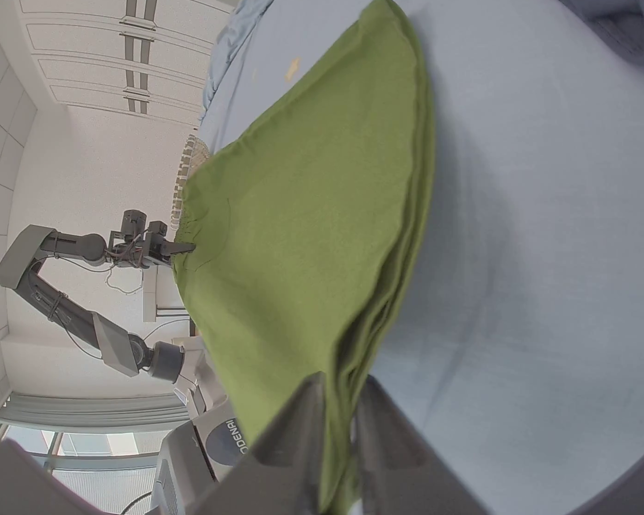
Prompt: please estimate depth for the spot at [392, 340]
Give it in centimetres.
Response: 12

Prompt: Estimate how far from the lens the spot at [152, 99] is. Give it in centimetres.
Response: 160

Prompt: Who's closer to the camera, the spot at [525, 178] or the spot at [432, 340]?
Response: spot at [525, 178]

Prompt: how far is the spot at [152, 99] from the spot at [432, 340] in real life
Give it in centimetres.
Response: 257

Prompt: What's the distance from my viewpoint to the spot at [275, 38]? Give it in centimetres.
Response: 33

